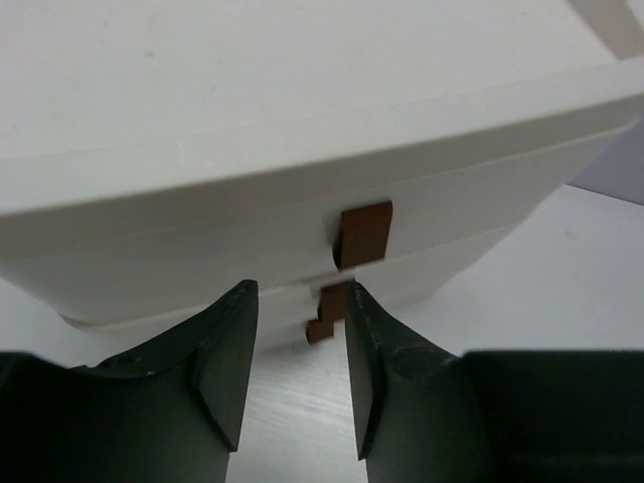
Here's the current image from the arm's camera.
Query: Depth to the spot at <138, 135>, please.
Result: About 12.0 centimeters.
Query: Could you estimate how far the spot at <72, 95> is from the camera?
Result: Around 12.5 centimeters.
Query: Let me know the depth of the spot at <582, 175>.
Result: Looks like 42.6 centimeters.
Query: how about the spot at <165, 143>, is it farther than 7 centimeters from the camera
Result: yep
